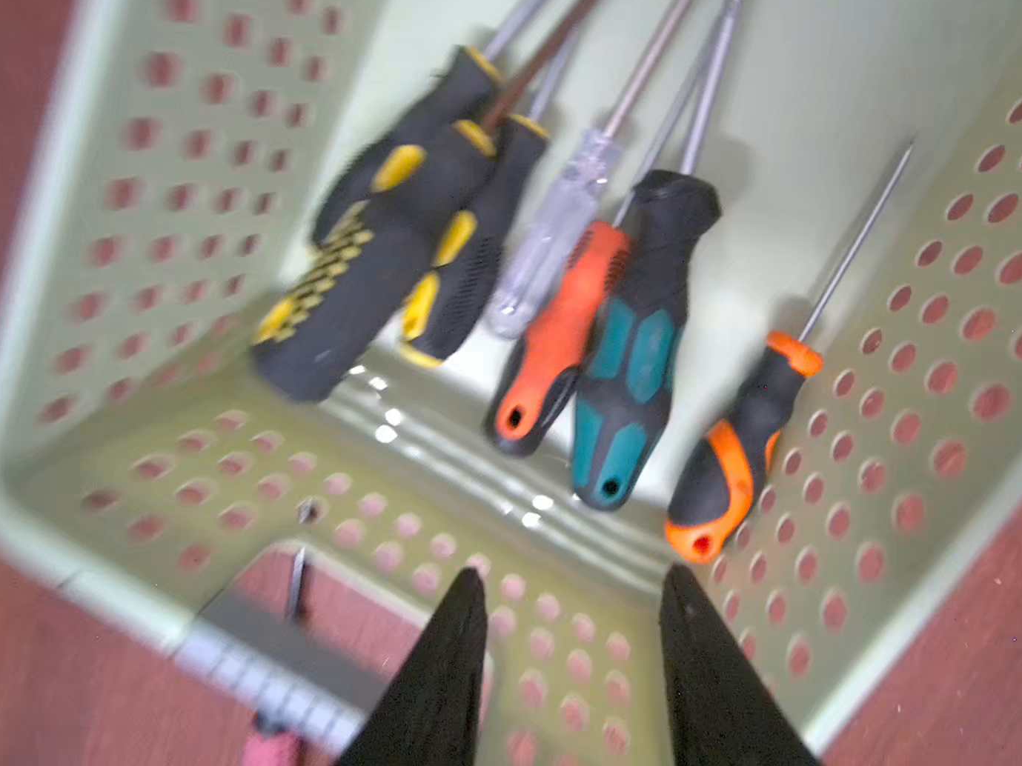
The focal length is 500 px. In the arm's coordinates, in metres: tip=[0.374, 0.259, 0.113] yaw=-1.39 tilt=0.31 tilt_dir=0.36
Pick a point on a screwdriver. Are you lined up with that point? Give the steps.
Screwdriver: pixel (624, 388)
Spot straight below the gripper: (598, 448)
Error right in the image ≈ 0.009 m
Error up in the image ≈ 0.019 m
Image right, in the arm's axes = (cos(yaw), sin(yaw)) = (cos(-1.39), sin(-1.39)) = (0.180, -0.984)
Image up, in the arm's axes = (-sin(yaw), cos(yaw)) = (0.984, 0.180)
Move = error right * image right + error up * image up = 0.009 * (0.180, -0.984) + 0.019 * (0.984, 0.180) = (0.020, -0.005) m
New position = tip + move = (0.374, 0.259) + (0.020, -0.005) = (0.394, 0.254) m
Distance to move = sqrt(0.020^2 + (-0.005)^2) = 0.021 m
Lined up (within 0.02 m)? 0.021 >= 0.02, so no
